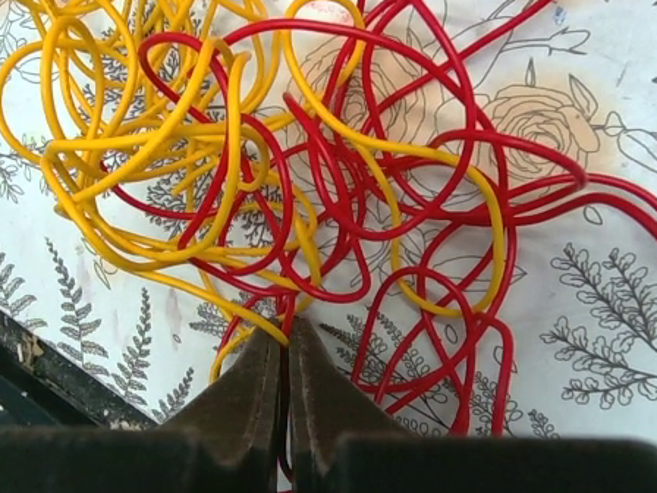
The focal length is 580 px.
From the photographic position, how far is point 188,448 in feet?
0.111

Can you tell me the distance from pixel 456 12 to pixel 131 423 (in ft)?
0.540

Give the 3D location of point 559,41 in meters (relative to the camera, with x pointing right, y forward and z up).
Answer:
(0.049, 0.126, 0.044)

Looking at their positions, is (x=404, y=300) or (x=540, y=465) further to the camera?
(x=404, y=300)

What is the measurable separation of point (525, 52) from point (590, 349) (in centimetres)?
6.6

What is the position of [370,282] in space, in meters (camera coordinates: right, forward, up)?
(0.010, 0.140, -0.009)

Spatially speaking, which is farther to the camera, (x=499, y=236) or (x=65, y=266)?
(x=65, y=266)

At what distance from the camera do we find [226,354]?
0.161m

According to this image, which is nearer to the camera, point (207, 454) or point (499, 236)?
point (207, 454)

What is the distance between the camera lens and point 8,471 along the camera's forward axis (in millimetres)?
31

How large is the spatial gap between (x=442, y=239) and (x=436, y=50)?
0.144ft

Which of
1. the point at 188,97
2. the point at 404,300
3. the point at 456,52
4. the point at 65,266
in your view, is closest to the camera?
the point at 188,97

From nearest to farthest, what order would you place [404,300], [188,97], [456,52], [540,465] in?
[540,465] → [188,97] → [456,52] → [404,300]

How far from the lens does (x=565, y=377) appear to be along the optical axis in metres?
0.129

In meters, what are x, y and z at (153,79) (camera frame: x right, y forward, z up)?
(-0.037, 0.121, 0.035)

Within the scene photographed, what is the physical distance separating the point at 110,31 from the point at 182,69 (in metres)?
0.036

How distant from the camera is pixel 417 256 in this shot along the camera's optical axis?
14.0 cm

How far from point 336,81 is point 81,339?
0.384 feet

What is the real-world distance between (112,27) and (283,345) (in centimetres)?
11.3

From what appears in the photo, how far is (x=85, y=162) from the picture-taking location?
12.2cm

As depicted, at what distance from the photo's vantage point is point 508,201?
0.420ft

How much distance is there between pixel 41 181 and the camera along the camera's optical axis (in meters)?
0.186

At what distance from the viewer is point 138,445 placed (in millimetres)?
33
